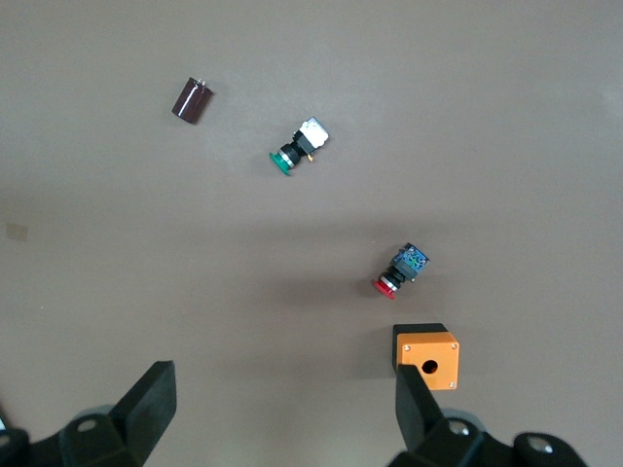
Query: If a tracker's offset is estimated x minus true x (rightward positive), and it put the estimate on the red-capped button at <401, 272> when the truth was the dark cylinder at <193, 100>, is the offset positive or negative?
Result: positive
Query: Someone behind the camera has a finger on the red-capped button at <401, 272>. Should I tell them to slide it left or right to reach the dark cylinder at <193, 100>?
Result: left
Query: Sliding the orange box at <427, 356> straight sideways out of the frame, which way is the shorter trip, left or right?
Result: right
